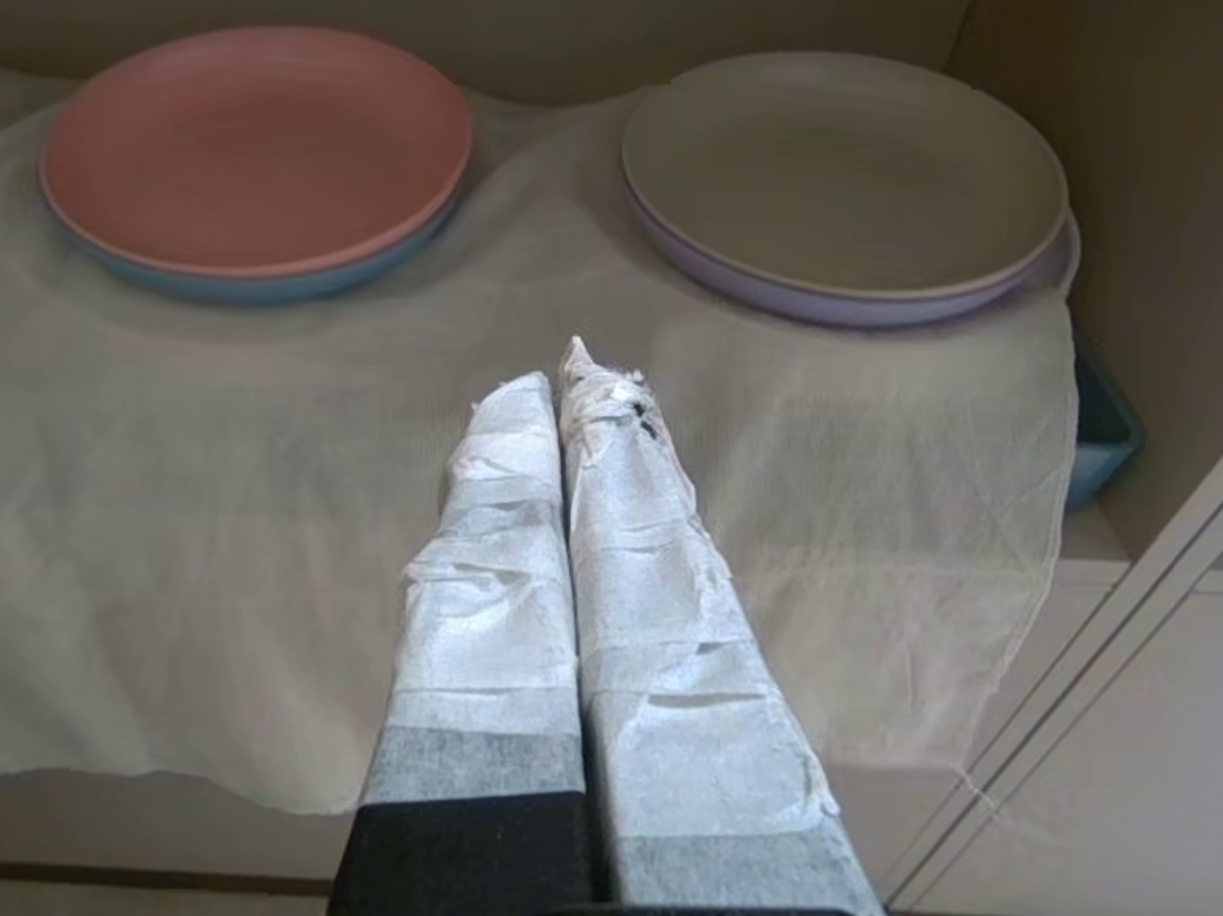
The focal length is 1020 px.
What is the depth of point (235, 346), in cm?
40.8
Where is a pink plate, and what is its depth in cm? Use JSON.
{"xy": [257, 153], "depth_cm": 49.9}
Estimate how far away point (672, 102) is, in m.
0.495
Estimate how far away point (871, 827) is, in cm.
61.8
